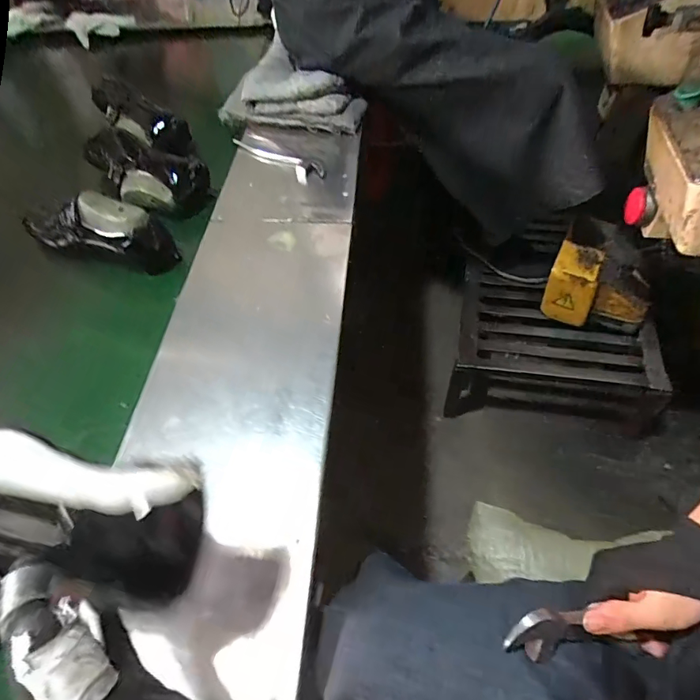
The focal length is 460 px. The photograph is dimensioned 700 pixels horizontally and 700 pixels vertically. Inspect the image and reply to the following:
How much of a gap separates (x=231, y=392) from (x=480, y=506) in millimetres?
382

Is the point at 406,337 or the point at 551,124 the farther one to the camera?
the point at 406,337

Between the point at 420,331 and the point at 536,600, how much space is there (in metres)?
0.925

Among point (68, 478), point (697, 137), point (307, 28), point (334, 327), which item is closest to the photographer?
point (68, 478)

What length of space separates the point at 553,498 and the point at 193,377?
3.367ft

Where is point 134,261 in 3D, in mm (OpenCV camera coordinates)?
(-325, -134, 690)

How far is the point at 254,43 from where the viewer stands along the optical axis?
46.53 inches

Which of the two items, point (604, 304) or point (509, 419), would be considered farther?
point (509, 419)

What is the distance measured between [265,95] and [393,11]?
26.0cm

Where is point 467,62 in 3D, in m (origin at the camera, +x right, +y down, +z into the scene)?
(0.203, -0.499, 0.793)

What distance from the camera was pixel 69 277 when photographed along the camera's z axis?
2.267 feet

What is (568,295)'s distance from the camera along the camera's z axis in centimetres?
105.3

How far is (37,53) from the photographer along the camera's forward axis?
159.9 cm

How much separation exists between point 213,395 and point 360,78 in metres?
0.704

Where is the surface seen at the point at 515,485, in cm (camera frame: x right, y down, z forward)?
(43.6, 35.7, 120.5)

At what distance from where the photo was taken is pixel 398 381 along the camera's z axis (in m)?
1.301

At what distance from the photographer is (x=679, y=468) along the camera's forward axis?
115.2cm

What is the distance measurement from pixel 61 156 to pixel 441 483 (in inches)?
57.66

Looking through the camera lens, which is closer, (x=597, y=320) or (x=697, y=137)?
(x=697, y=137)

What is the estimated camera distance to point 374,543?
1092 millimetres

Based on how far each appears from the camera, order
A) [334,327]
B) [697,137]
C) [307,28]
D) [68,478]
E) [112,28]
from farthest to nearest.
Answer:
[112,28] > [307,28] > [697,137] > [334,327] > [68,478]

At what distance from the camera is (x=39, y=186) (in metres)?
1.350

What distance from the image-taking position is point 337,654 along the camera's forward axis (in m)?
0.376
